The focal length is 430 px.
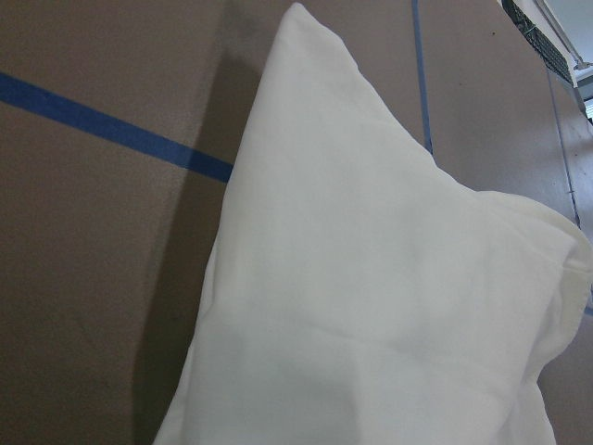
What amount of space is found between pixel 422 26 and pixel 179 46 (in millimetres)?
274

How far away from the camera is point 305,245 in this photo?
0.630 ft

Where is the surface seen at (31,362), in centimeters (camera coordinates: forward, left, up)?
(12.7, 7.8, -4.0)

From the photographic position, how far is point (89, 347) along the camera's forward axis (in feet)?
0.454

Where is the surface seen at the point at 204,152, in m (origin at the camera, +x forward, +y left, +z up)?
(0.188, 0.040, 0.032)

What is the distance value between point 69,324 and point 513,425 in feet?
0.996

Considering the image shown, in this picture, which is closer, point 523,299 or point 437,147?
point 523,299

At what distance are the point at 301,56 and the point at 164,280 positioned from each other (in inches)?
5.17

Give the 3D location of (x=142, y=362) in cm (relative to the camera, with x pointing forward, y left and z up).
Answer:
(14.9, 5.3, -4.8)

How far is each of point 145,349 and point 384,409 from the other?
110 millimetres

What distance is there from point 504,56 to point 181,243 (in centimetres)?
53.1

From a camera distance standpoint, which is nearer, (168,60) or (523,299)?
(168,60)

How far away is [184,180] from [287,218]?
0.152 feet

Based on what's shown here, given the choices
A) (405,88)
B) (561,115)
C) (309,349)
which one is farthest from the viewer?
(561,115)

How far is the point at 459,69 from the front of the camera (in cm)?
42.2

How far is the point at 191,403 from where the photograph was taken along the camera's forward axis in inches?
5.90

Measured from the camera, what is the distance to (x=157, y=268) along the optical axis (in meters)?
0.161

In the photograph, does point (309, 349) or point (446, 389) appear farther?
point (446, 389)

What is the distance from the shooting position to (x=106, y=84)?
0.537 feet

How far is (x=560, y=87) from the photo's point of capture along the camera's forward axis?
0.725 m

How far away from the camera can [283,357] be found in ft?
0.556

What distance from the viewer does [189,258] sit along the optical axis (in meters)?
0.171

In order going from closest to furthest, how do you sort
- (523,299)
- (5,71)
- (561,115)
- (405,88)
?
(5,71) → (523,299) → (405,88) → (561,115)
